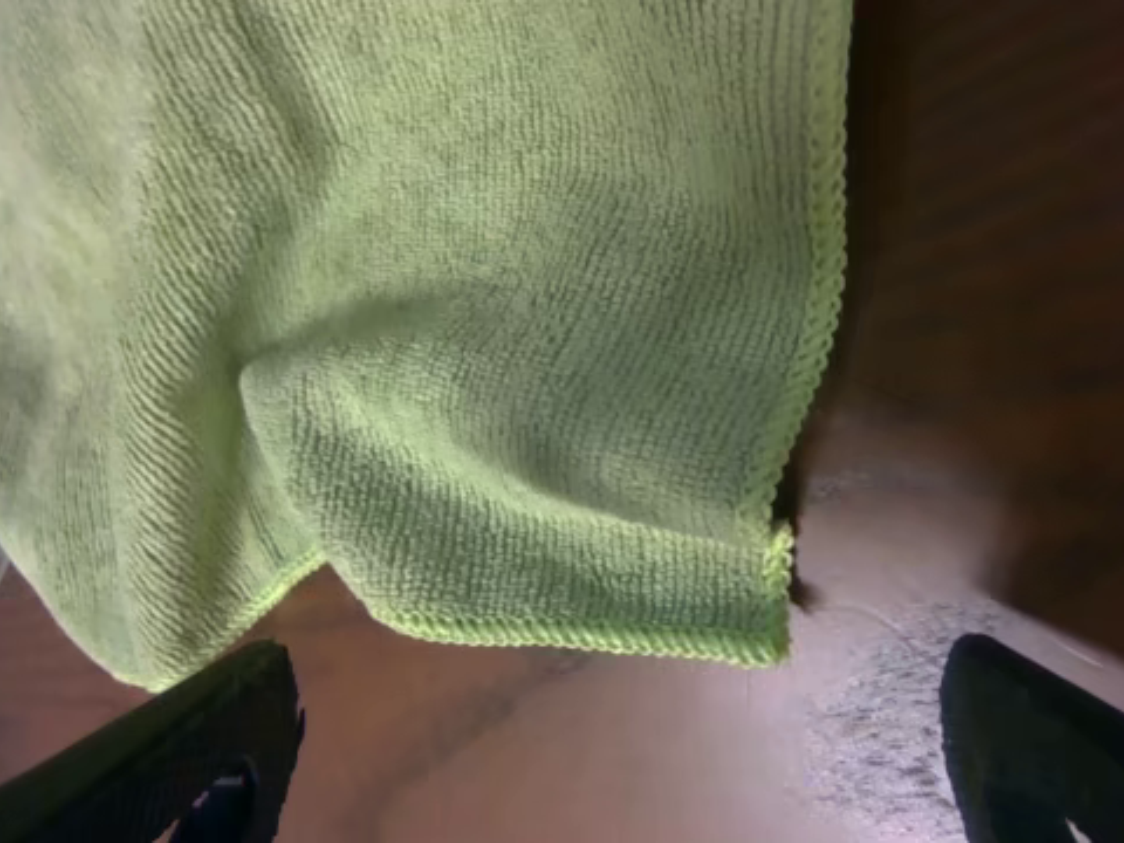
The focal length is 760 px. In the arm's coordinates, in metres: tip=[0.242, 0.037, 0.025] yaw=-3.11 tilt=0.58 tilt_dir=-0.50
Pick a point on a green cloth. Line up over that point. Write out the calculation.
Green cloth: at (415, 242)
Spot straight below the gripper: (700, 617)
Error right in the picture ~ -0.063 m
Error up in the picture ~ 0.061 m
Picture right, in the arm's axes = (cos(yaw), sin(yaw)) = (cos(-3.11), sin(-3.11)) = (-1.000, -0.032)
Picture up, in the arm's axes = (-sin(yaw), cos(yaw)) = (0.032, -1.000)
Move = error right * picture right + error up * picture up = -0.063 * (-1.000, -0.032) + 0.061 * (0.032, -1.000) = (0.065, -0.059) m
New position = tip + move = (0.242, 0.037) + (0.065, -0.059) = (0.307, -0.022) m
Distance to move = sqrt(0.065**2 + (-0.059)**2) = 0.088 m
Lined up to begin with (within 0.02 m)? 0.088 >= 0.02, so no
